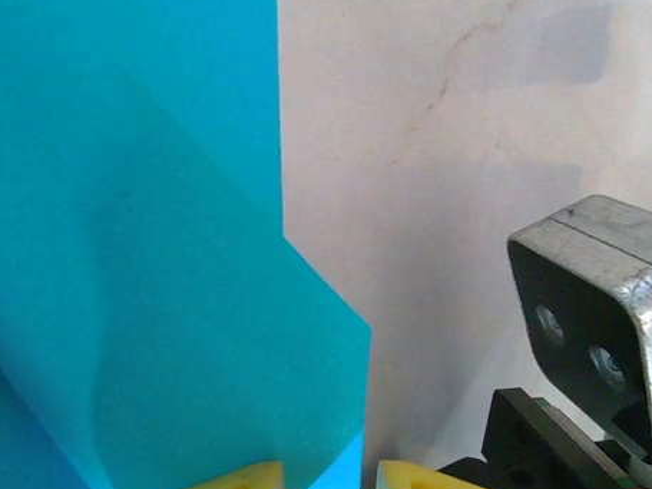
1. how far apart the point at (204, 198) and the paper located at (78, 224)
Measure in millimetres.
17
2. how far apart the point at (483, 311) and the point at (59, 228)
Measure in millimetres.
164
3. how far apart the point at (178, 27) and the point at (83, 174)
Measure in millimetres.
23
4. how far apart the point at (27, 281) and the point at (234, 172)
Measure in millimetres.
31
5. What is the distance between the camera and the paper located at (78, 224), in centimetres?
6.8
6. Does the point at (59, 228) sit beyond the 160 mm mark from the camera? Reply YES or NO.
NO
